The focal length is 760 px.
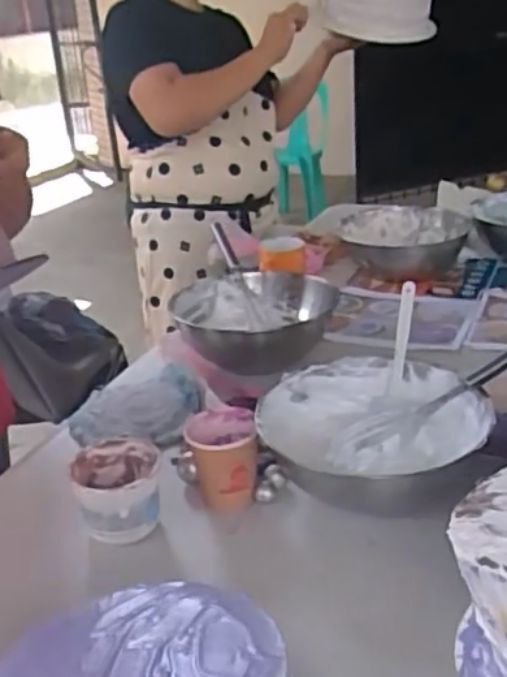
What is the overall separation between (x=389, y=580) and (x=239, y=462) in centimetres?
19.0

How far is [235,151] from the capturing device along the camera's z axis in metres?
1.50

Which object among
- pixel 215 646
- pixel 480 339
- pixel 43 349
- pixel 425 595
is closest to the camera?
pixel 215 646

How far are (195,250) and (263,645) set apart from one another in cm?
111.3

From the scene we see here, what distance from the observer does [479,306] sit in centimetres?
119.4

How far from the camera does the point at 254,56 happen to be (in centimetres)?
132.9

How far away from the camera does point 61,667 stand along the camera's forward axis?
1.702ft

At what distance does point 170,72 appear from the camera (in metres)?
1.32

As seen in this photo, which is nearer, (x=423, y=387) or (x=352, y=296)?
(x=423, y=387)

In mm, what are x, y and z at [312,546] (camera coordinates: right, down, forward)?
(57, 201, 748)

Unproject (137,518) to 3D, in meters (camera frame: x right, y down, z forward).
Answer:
(-0.115, 0.177, 0.759)

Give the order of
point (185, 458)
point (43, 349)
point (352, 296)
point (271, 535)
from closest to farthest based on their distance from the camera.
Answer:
point (271, 535) → point (185, 458) → point (352, 296) → point (43, 349)

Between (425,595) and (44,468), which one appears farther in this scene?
(44,468)

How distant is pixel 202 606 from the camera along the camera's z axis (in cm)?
56.8

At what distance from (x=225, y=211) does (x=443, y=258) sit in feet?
1.55

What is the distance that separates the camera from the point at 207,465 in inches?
30.81

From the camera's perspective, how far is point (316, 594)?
683mm

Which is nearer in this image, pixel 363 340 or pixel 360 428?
pixel 360 428

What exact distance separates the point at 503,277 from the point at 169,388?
66.4 centimetres

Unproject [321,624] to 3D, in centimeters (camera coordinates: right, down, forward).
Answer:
(5.7, 24.0, 65.0)

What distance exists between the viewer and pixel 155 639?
54.0 centimetres

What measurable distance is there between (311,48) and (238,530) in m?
1.01

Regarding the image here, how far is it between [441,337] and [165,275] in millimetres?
667
